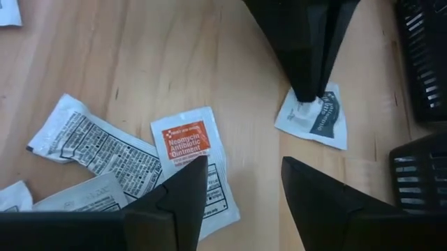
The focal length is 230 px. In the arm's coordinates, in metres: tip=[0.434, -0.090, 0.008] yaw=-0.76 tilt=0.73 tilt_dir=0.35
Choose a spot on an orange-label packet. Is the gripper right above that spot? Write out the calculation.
Orange-label packet: pixel (186, 142)
Spot straight below the gripper: (231, 167)
Offset right in the picture ≈ -0.026 m
Offset up in the picture ≈ 0.011 m
Picture right, in the arm's axes = (cos(yaw), sin(yaw)) = (cos(-0.76), sin(-0.76)) = (0.725, -0.689)
Picture up, in the arm's axes = (-sin(yaw), cos(yaw)) = (0.689, 0.725)
Move = offset right × picture right + offset up × picture up = -0.026 × (0.725, -0.689) + 0.011 × (0.689, 0.725) = (-0.011, 0.026) m
New position = tip + move = (0.434, -0.090) + (-0.011, 0.026) = (0.423, -0.064) m
Distance to move = √((-0.011)² + 0.026²) = 0.028 m
Lined up (within 0.02 m)? 0.028 ≥ 0.02, so no
